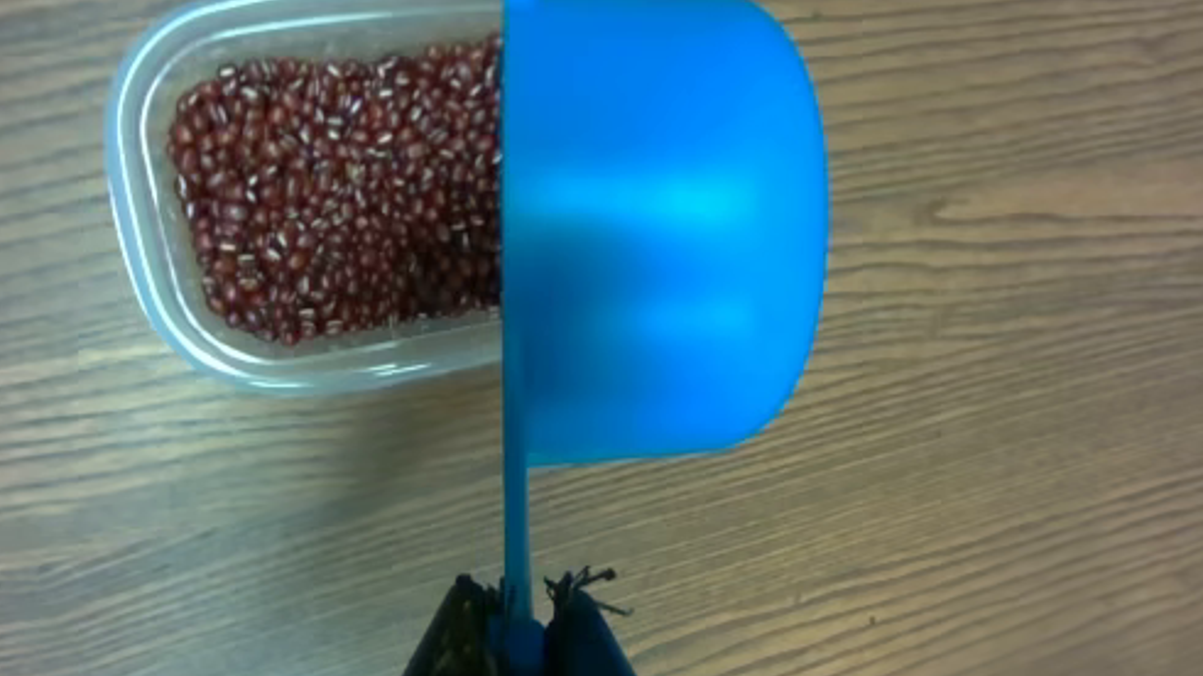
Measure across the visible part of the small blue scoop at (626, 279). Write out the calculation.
Physical size ≈ 4.1 cm
Edge pixels: (503, 279), (822, 279)
Apparent size = 822 - 503 = 319 px
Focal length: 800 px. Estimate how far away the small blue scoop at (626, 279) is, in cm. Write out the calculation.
Depth = focal length * physical size / apparent size = 800 * 4.1 / 319 = 10.3 cm
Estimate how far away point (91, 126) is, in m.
0.279
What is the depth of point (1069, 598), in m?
0.417
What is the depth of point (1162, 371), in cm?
42.2
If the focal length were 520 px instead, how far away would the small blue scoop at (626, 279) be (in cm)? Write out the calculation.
Depth = focal length * physical size / apparent size = 520 * 4.1 / 319 = 6.7 cm
